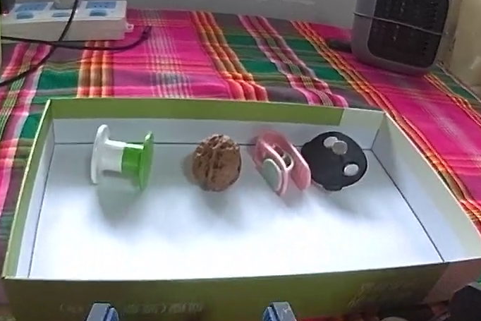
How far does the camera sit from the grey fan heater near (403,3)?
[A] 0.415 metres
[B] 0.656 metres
A
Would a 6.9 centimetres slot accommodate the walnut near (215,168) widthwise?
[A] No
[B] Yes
B
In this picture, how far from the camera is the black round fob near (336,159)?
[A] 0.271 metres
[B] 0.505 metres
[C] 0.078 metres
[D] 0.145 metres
A
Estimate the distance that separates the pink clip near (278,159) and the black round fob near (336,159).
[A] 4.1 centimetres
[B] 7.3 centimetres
A
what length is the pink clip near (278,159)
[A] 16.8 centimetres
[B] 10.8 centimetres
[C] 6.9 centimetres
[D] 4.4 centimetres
D
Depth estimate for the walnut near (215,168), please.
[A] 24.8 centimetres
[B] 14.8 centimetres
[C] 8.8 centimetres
A
